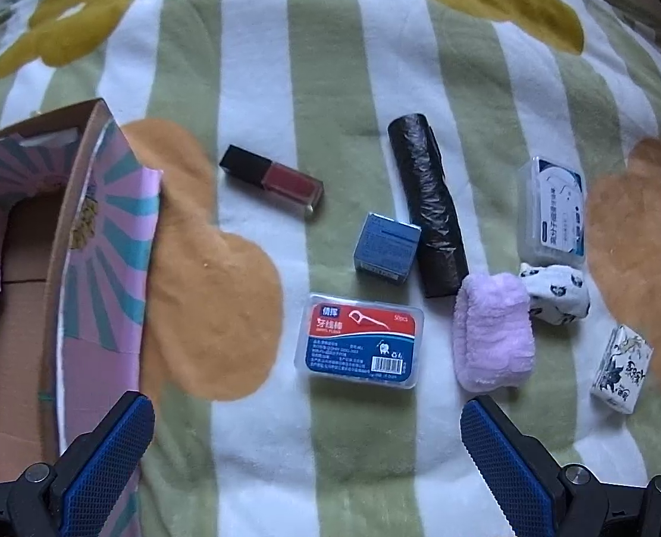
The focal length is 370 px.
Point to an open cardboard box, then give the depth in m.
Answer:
(11, 309), 0.235 m

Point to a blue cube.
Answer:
(385, 246)

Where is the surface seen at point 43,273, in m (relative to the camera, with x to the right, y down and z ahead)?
(-0.243, -0.003, 0.243)

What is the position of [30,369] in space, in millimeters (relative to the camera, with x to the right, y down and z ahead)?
(-252, 78, 223)

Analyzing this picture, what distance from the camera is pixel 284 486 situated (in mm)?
220

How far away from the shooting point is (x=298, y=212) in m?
0.274

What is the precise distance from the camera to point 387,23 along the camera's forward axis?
12.07 inches

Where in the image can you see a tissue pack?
[621,369]

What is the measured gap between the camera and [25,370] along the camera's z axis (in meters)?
0.222

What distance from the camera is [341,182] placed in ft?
0.912

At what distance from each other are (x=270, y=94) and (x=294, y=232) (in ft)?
0.407

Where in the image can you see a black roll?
(428, 204)

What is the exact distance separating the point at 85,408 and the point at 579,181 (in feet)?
1.329

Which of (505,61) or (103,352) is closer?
(103,352)

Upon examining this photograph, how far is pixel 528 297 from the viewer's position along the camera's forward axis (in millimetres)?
233

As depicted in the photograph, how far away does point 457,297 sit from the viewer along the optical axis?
0.246 metres

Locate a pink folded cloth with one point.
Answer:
(490, 339)

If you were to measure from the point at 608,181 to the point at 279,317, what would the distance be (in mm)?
320

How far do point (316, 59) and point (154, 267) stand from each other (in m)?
0.231

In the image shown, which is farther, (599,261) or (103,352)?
(599,261)

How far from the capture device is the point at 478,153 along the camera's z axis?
27.4 cm

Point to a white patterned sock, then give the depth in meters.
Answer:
(555, 293), 0.233 meters
